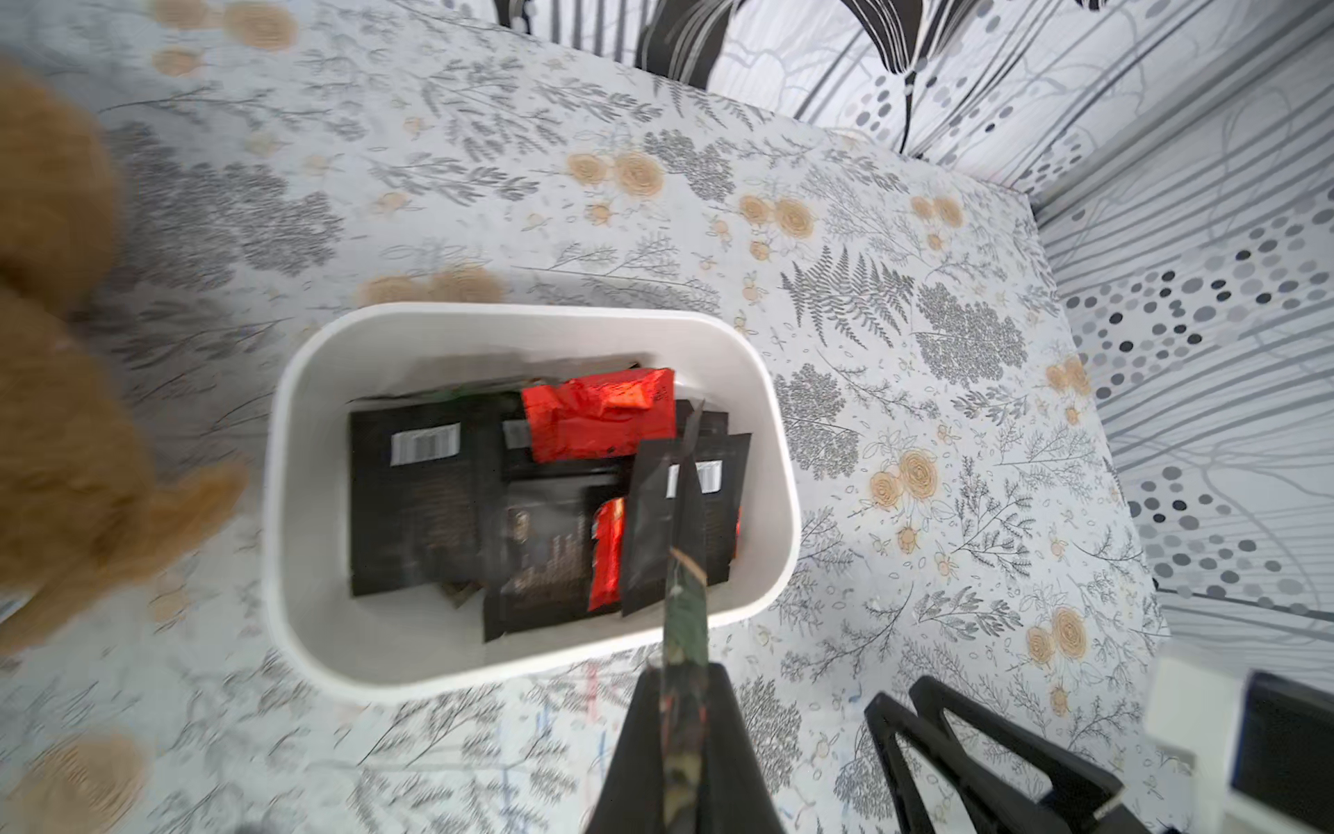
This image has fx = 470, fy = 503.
More than 0.2 m wide: is that true of the dark tea bag at (x=424, y=450)? Return JSON. -> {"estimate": false}
Distance of the brown teddy bear from the lens? Measure in meters. Return JSON. -> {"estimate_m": 0.17}
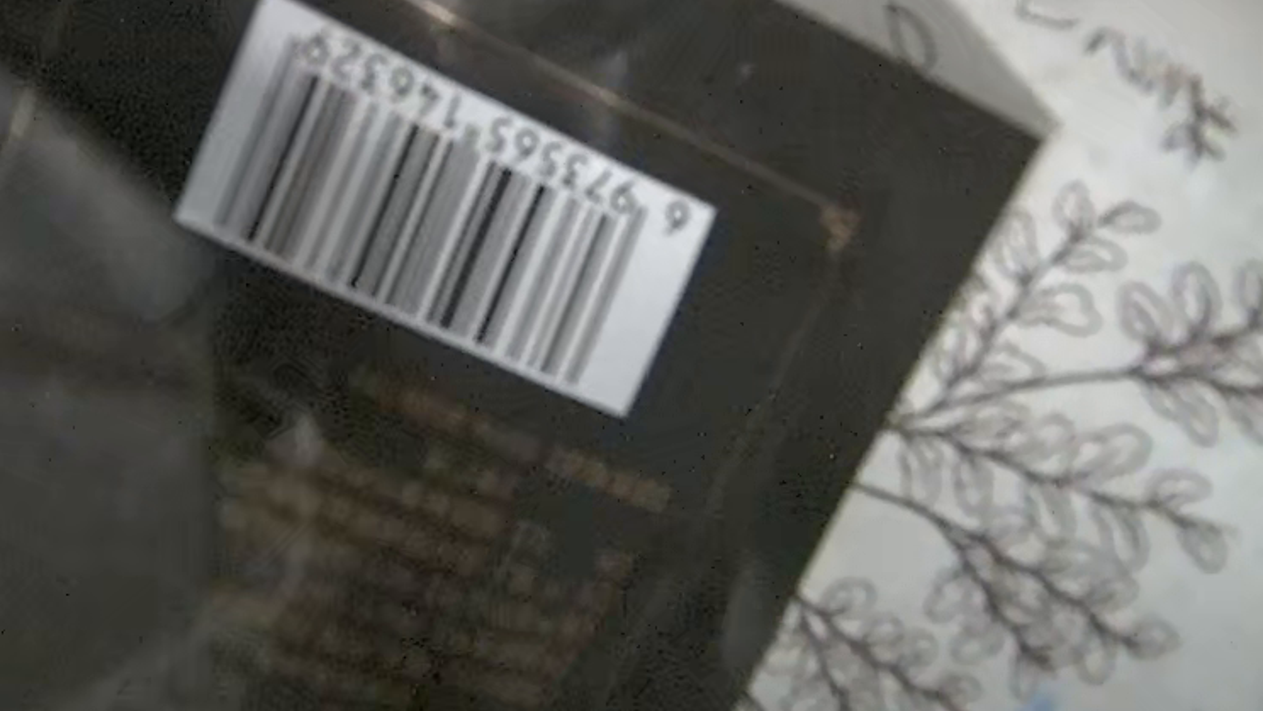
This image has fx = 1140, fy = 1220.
Distance of the white barcode from the lens? Measure in meters. Return JSON. -> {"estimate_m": 0.08}
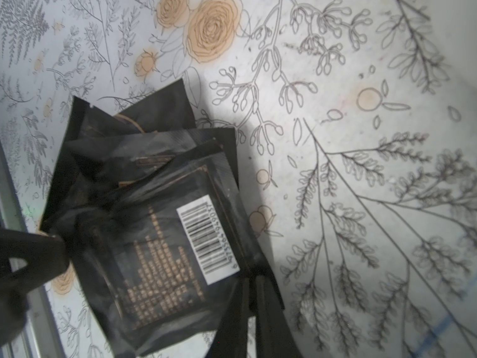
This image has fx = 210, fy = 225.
Distance of the white barcode from the lens? Measure in meters. Return JSON. -> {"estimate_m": 0.09}
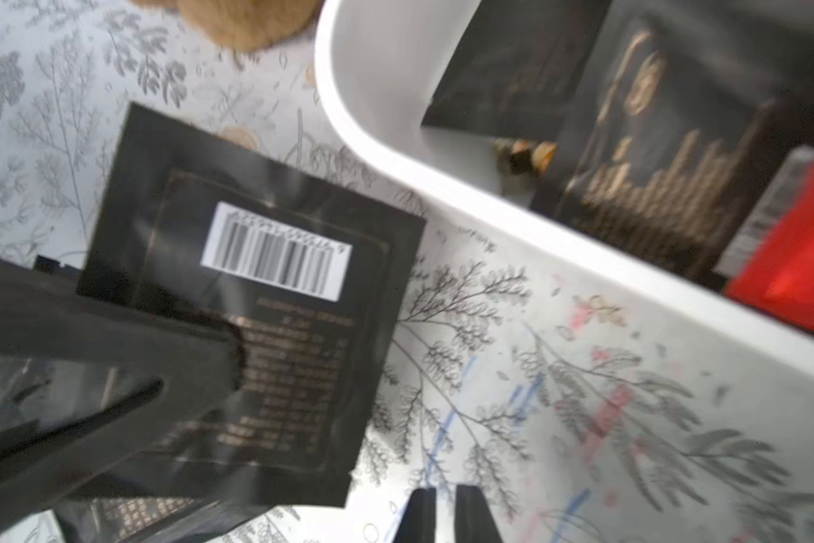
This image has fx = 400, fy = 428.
Distance of the white barcode at (x=256, y=247) from the lens? Measure in meters. Return JSON. -> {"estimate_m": 0.11}
